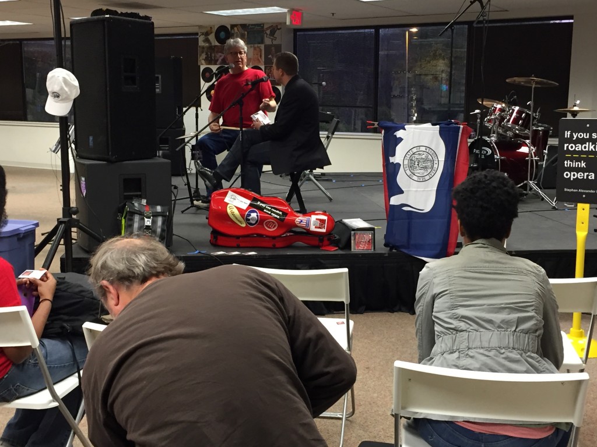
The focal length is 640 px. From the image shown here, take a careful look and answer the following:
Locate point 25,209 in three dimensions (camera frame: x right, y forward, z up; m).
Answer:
(-2.90, 6.80, 0.15)

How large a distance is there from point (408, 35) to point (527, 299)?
7.49 metres

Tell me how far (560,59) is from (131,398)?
787cm

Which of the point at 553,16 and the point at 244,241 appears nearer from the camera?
the point at 244,241

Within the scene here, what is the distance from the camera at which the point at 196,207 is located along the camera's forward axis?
5414 mm

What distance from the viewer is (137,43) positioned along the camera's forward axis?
391cm

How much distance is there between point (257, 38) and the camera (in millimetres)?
8867

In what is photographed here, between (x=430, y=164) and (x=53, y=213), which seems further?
(x=53, y=213)

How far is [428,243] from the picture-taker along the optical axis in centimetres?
368

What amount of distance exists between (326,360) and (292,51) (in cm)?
834

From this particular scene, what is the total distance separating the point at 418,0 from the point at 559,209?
2885mm

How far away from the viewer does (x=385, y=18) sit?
332 inches

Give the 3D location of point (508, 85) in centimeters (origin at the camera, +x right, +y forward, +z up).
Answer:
(260, 796, 172)

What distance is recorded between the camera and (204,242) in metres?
4.09

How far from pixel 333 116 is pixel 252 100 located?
91.6 inches

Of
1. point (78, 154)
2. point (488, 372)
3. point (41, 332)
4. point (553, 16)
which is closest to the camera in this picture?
point (488, 372)

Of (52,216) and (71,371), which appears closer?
(71,371)

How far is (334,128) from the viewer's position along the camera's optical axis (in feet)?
23.6

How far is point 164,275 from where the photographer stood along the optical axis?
1349 mm

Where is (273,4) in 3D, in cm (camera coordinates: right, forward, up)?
(-28, 731, 250)

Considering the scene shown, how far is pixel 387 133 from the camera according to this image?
363 cm

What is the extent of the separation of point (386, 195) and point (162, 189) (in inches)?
54.7

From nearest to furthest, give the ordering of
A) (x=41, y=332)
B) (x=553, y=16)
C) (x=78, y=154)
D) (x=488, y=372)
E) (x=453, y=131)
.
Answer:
(x=488, y=372)
(x=41, y=332)
(x=453, y=131)
(x=78, y=154)
(x=553, y=16)
